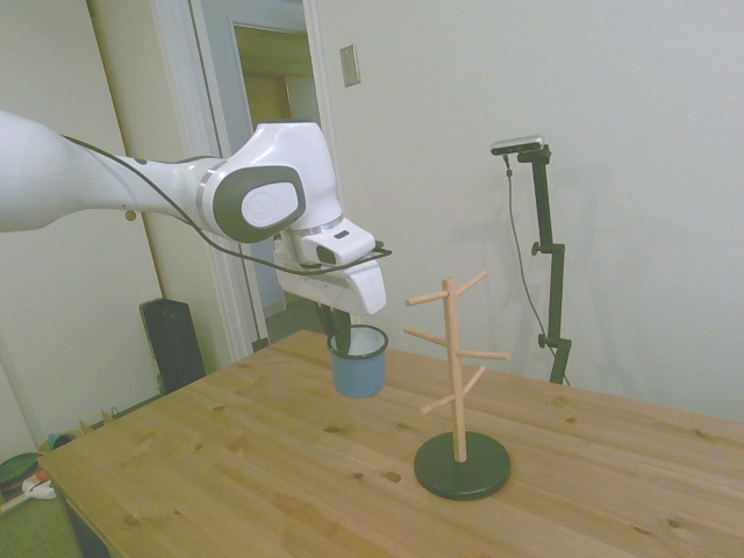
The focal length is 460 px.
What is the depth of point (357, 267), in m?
0.576
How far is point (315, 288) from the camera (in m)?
0.656
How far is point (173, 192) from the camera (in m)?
0.571
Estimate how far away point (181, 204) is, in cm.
57.4
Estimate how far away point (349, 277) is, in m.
0.575
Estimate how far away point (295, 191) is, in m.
0.534
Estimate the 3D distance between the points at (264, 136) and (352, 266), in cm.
18.5
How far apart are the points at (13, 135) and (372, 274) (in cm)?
37.7
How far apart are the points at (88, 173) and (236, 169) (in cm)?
15.0
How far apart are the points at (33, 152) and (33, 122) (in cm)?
3.5
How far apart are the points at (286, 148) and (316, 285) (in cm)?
19.9
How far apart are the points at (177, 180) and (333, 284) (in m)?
0.234
